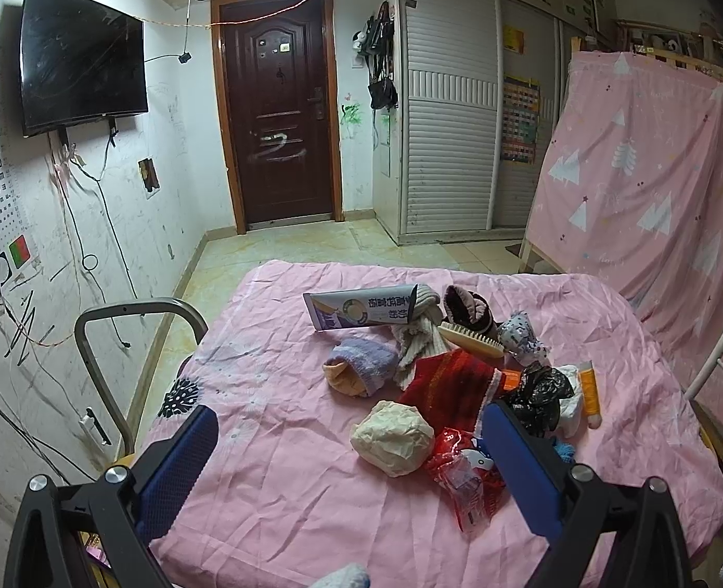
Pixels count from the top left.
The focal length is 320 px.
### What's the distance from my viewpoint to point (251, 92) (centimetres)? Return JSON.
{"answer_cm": 200.3}

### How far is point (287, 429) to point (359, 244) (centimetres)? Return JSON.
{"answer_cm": 211.4}

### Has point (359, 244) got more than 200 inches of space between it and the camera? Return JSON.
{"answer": false}

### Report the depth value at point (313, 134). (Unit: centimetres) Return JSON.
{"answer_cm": 229.7}

